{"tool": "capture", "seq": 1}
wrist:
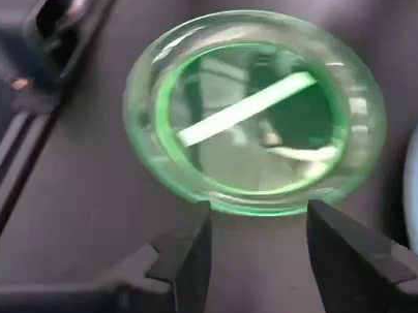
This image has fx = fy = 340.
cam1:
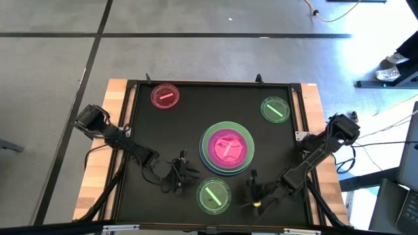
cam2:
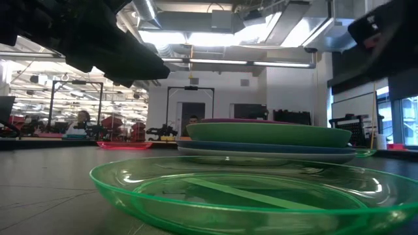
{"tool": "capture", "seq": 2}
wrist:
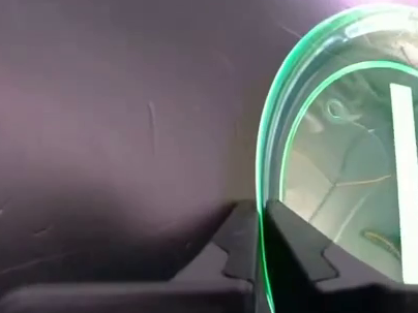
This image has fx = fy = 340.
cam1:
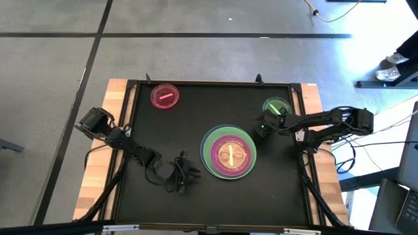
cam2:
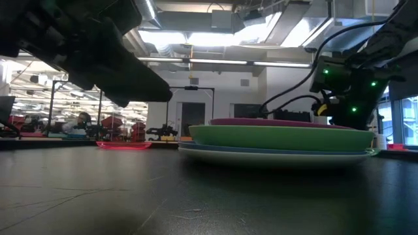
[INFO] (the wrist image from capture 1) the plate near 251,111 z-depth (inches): 8.9
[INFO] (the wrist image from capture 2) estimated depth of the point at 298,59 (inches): 5.3
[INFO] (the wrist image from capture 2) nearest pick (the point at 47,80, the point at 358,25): point at 47,80
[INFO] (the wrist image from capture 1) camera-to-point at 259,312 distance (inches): 6.5
